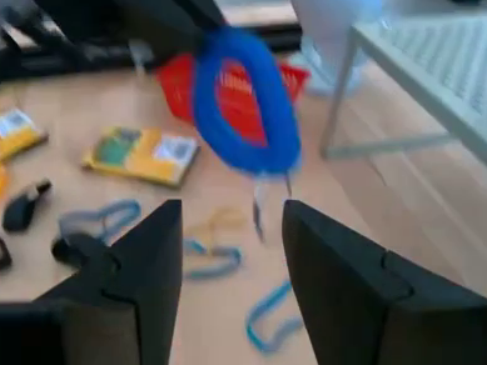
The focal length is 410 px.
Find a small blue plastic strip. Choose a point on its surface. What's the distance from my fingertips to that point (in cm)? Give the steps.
Where the fingertips would meet: at (238, 219), depth ≈ 10.9 cm
Small blue plastic strip: at (233, 45), depth ≈ 14.3 cm
Ahead = object depth - fingertip depth = 14.3 - 10.9 = 3.4 cm
Right of the fingertips ≈ 0.1 cm
Down from the fingertips ≈ -5.5 cm
Total distance = √(ahead² + right² + down²) = √(3.4² + 0.1² + (-5.5)²) = 6.5 cm
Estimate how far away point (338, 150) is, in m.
0.453
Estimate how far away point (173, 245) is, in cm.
8.3
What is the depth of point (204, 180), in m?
0.417
